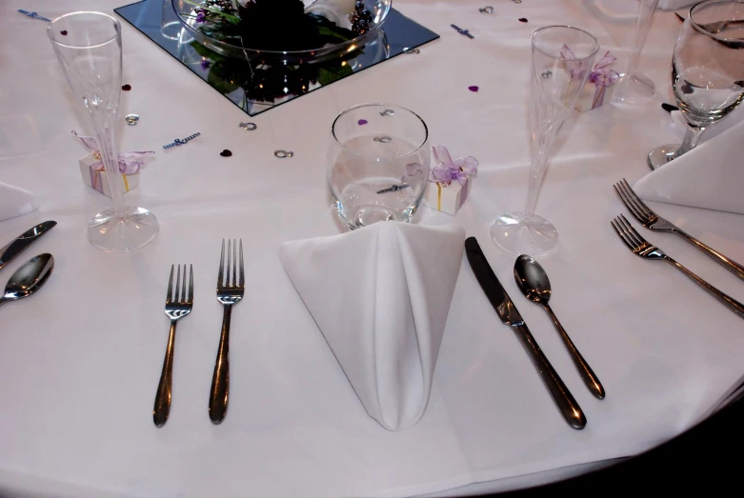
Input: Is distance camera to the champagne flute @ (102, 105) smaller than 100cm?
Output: yes
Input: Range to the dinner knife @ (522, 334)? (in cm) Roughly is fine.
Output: 82cm
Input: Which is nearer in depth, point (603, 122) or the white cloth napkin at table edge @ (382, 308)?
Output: the white cloth napkin at table edge @ (382, 308)
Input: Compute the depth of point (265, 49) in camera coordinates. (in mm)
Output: 1106mm
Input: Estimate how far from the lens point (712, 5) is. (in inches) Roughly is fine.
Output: 39in
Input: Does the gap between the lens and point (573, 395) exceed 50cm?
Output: yes
